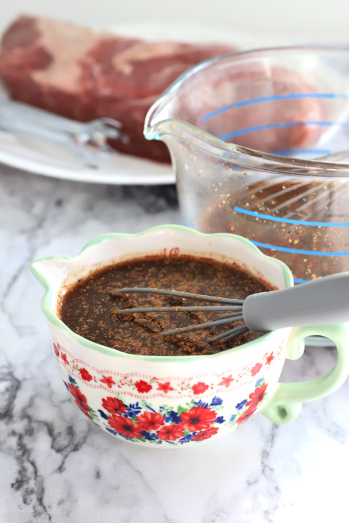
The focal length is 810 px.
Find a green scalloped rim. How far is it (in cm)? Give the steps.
Position in the image: (141, 357)
Edge pixels: (43, 303), (292, 285)
Size in the image = √((292 − 43)² + (303 − 285)²) = 250 px
True size ≈ 10.5 cm
Depth = focal length × true size / size in the image = 810 × 10.5 / 250 = 34.0 cm
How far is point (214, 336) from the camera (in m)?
0.353
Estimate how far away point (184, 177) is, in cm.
43.2
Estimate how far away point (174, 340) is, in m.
0.351
